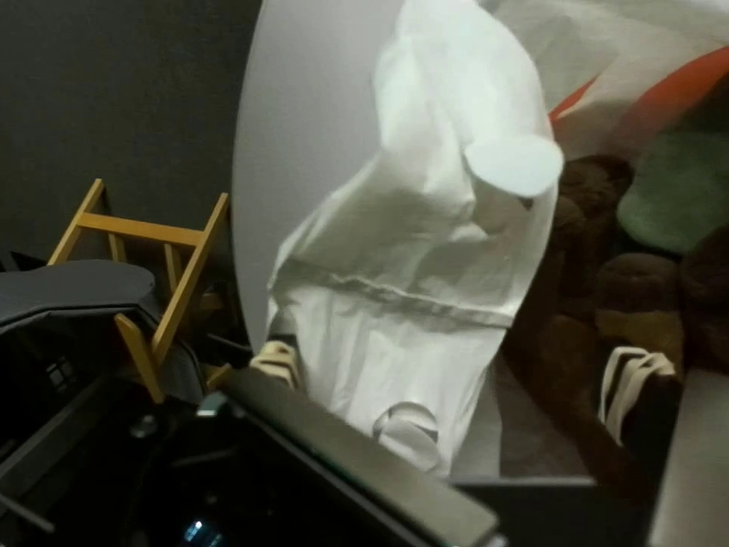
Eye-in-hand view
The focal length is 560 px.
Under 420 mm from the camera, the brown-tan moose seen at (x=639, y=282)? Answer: Yes.
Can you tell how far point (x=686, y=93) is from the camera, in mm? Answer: Looks like 201 mm.
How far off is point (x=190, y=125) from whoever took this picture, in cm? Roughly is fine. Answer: Somewhere near 181 cm.
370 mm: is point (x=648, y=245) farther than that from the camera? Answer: No.
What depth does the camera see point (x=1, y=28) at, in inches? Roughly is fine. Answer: 77 in or so.
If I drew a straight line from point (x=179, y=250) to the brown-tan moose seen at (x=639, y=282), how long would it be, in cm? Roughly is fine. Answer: Roughly 192 cm in a straight line.
